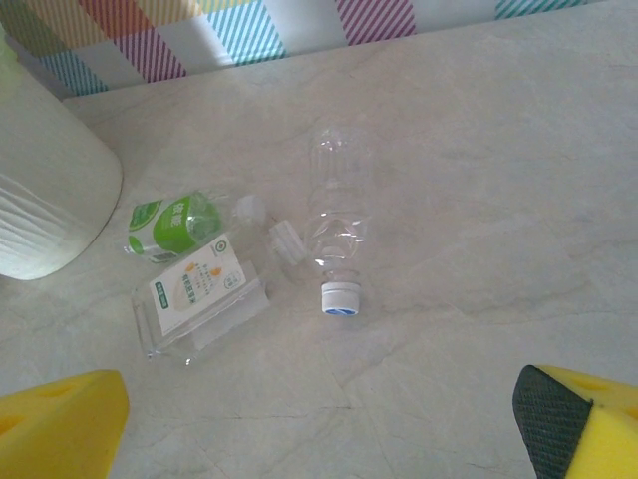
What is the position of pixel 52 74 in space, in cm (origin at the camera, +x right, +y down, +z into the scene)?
(-45.3, -28.8, 67.1)

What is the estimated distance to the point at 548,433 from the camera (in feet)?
0.267

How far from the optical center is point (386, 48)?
473 millimetres

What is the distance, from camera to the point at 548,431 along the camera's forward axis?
81 millimetres

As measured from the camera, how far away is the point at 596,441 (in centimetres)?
6.8

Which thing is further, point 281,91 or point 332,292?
point 281,91

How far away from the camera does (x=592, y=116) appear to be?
13.42 inches

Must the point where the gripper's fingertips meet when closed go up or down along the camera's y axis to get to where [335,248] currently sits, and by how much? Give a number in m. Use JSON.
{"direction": "up", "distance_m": 0.028}

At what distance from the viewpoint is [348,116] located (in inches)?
17.48

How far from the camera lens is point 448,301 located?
1.028 ft

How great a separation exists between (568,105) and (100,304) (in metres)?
0.526

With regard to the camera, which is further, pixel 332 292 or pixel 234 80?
pixel 234 80

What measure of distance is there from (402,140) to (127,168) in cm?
38.4

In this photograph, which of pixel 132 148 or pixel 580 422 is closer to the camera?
pixel 580 422

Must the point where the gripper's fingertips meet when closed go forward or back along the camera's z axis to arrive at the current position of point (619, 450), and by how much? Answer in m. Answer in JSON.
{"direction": "back", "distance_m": 0.029}

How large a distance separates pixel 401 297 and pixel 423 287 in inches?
0.78

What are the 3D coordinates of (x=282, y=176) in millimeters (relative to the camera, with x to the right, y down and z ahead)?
(-35, -72, 439)

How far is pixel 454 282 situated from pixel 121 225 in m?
0.407

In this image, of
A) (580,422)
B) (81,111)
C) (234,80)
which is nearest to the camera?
(580,422)

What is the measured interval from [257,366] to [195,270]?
0.102 meters

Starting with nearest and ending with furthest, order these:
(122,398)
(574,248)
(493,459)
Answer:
(122,398)
(493,459)
(574,248)

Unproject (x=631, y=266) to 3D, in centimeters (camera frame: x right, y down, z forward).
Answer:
(22.9, 1.9, 27.9)

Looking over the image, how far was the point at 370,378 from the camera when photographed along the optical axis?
308mm

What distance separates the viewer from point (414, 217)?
358mm

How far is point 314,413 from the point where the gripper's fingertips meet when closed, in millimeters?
240

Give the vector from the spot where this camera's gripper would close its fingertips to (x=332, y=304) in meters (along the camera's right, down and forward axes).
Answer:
(0.013, 0.016, 0.219)

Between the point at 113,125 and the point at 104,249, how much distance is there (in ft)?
0.779
